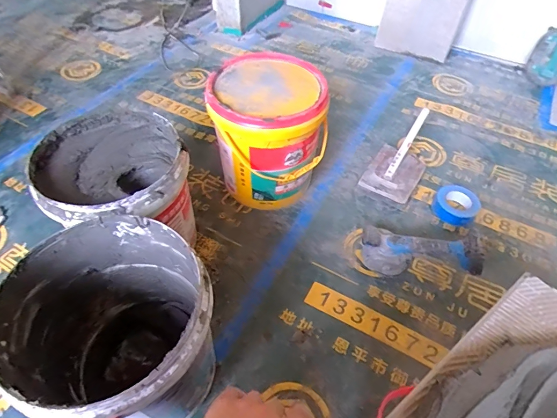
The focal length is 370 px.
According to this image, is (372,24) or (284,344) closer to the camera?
(284,344)

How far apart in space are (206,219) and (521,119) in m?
1.275

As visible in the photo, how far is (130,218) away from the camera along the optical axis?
2.078ft

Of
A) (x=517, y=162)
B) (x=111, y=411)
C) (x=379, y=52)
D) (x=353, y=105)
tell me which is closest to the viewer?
(x=111, y=411)

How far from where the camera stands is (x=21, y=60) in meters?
1.424

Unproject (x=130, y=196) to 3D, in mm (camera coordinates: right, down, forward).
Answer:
(-277, -23, 684)

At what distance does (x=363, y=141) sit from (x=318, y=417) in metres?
0.902

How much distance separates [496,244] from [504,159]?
0.398m

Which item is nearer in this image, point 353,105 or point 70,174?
point 70,174

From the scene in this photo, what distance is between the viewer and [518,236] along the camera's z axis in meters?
1.077

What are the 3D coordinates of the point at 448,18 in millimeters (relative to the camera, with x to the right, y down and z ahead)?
(732, -821, 1579)

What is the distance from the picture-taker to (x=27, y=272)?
22.29 inches

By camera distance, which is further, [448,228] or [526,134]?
[526,134]

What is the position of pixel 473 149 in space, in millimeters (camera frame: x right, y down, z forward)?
(704, -213, 1324)

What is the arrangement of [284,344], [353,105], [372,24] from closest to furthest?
[284,344]
[353,105]
[372,24]

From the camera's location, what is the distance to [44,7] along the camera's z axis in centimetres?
140.9

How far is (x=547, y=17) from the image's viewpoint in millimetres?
1537

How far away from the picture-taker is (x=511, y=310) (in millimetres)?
562

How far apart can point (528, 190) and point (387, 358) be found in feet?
2.523

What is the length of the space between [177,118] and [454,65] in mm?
1226

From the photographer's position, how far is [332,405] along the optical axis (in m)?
0.793

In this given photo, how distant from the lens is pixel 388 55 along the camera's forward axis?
168.9 cm

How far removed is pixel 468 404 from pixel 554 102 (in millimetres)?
1581
